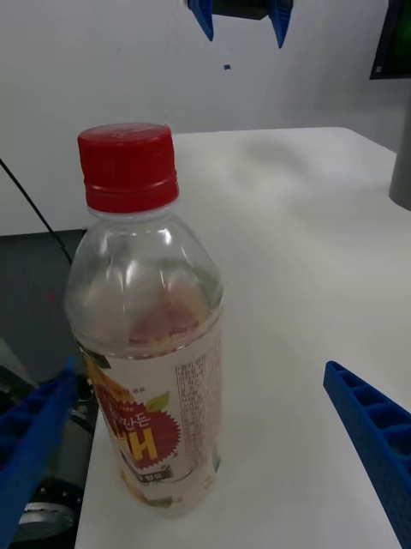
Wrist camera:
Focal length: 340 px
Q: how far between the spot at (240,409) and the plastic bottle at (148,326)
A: 6.6 inches
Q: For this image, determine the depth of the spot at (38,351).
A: 51.8 inches
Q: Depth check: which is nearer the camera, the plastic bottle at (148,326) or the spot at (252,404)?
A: the plastic bottle at (148,326)
